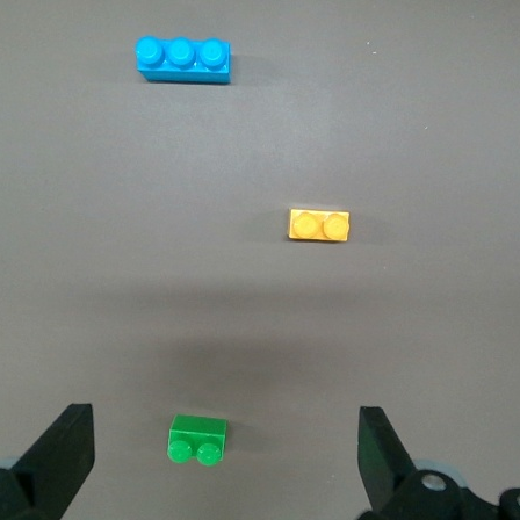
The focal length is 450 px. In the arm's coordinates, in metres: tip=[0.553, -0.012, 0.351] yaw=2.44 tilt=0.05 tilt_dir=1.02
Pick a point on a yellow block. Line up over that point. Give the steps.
Yellow block: pixel (319, 225)
Spot straight below the gripper: (245, 259)
Gap right in the image ≈ 0.079 m
Gap up in the image ≈ 0.041 m
Image right, in the arm's axes = (cos(yaw), sin(yaw)) = (cos(2.44), sin(2.44)) = (-0.764, 0.645)
Image up, in the arm's axes = (-sin(yaw), cos(yaw)) = (-0.645, -0.764)
Move = gap right × image right + gap up × image up = 0.079 × (-0.764, 0.645) + 0.041 × (-0.645, -0.764) = (-0.087, 0.020) m
Goal = tip + move = (0.553, -0.012) + (-0.087, 0.020) = (0.466, 0.008) m
Length of the move = √((-0.087)² + 0.020²) = 0.089 m
Already lined up (within 0.02 m)? 0.089 ≥ 0.02, so no
